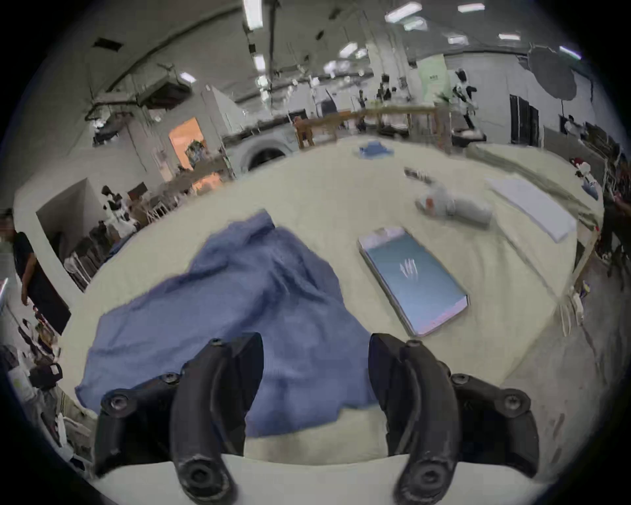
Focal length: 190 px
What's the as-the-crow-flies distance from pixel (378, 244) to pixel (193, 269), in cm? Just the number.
32.9
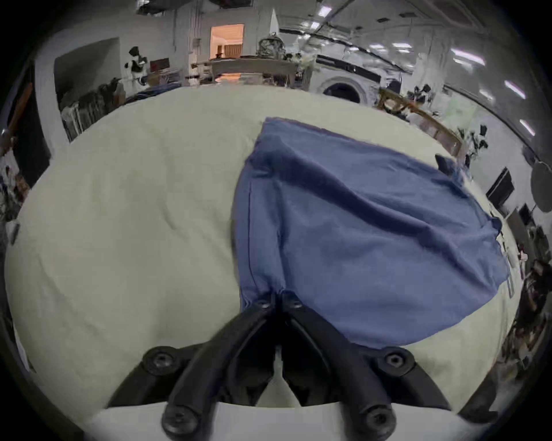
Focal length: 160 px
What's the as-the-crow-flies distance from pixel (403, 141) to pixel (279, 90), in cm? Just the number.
52.5
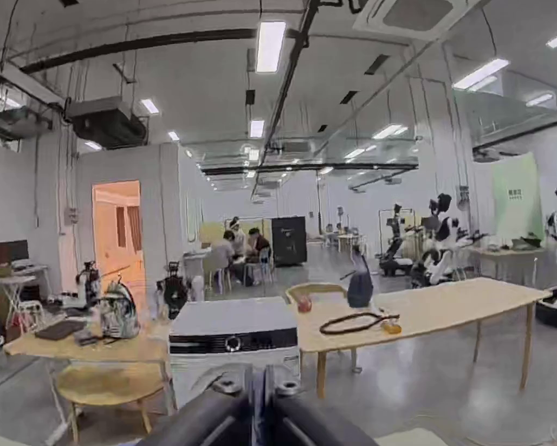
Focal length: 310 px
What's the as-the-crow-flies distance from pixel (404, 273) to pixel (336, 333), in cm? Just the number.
544.8
